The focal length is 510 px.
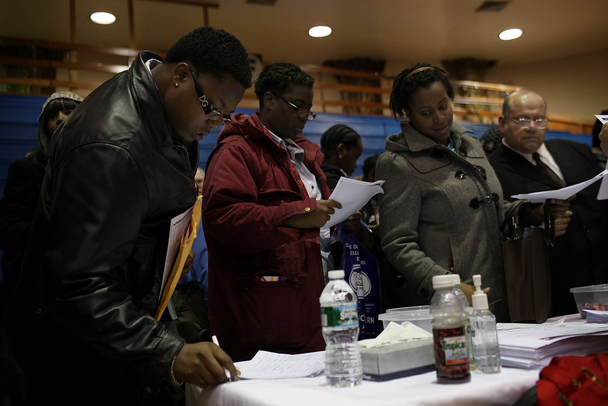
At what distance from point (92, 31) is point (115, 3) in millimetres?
1091

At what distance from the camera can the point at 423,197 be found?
6.50 ft

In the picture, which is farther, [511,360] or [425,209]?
[425,209]

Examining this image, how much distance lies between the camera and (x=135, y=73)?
1183 millimetres

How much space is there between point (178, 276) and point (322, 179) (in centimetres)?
96

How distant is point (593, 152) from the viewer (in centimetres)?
272

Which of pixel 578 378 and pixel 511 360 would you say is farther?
pixel 511 360

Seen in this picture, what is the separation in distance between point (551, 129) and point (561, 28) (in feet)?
6.26

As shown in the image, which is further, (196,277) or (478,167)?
(196,277)

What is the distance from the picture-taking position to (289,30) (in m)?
8.43

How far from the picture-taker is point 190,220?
1.24 m

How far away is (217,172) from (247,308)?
1.42 ft

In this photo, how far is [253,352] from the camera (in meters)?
1.56

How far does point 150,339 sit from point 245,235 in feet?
1.73

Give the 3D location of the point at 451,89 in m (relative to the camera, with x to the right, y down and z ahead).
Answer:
(0.63, -0.49, 2.21)

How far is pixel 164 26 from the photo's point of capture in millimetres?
8047

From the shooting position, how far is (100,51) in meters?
6.80

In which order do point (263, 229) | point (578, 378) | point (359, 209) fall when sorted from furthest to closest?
point (359, 209) → point (263, 229) → point (578, 378)

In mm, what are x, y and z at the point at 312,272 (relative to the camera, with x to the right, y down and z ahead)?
(27, 229, 1699)

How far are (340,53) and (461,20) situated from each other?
2266mm

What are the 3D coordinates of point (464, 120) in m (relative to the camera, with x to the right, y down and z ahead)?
(2.85, -1.46, 9.08)

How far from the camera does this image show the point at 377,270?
6.98ft

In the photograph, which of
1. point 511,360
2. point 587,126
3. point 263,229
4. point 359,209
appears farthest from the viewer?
point 587,126
